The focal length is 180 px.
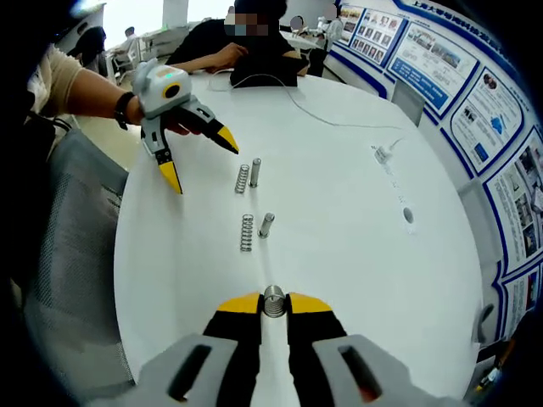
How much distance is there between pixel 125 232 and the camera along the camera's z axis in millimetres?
212

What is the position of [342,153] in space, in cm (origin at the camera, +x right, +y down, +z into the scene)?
(15.7, -13.1, 38.2)

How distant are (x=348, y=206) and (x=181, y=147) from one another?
1.117ft

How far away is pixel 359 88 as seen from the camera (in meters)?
2.244

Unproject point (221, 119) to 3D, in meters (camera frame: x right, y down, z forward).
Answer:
(-0.121, -0.205, 0.362)

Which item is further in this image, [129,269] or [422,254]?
[422,254]

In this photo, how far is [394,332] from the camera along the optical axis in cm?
21.2

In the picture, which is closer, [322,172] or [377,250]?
[377,250]

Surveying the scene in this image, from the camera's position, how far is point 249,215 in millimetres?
265

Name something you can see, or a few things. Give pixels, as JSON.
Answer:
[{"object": "seated person", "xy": [246, 50]}]

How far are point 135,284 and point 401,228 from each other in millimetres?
500

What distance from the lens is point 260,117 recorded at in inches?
15.27

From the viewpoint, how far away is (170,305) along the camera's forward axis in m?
0.184

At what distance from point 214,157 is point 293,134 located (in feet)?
0.607

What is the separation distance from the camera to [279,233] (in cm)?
26.4

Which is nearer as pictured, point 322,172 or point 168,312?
point 168,312

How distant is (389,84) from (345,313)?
2842 mm

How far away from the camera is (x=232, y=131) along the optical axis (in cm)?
34.7
